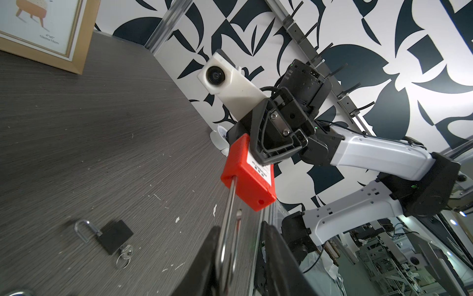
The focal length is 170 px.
Q1. The padlock at pixel (115, 236) on the left side of the tool?
A1. Yes.

Q2. Approach-axis distance from fingertips to the padlock at pixel (115, 236), please.
A2. 88 mm.

